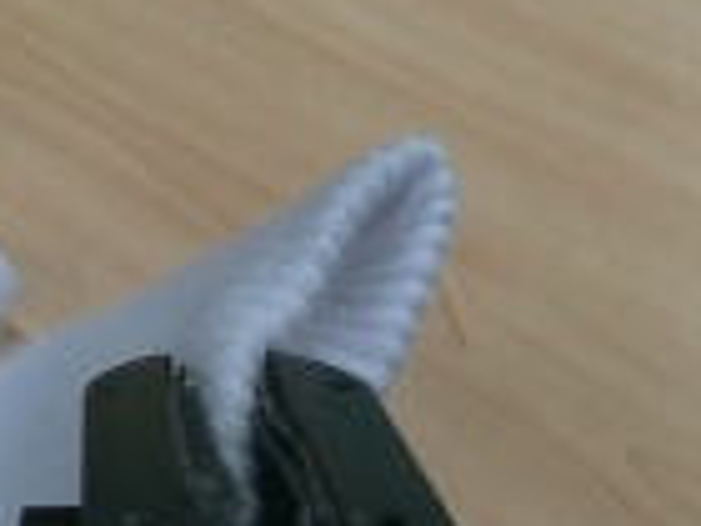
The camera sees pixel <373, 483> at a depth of 3 in.
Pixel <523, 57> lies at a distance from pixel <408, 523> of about 8 in.
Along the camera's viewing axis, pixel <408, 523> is 3 in out.
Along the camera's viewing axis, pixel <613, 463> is 9 in out.
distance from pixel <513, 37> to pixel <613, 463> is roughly 4 in
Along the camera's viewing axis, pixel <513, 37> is 11 in out.
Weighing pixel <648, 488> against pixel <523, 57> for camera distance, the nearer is pixel <648, 488>.
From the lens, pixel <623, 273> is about 10 in away.
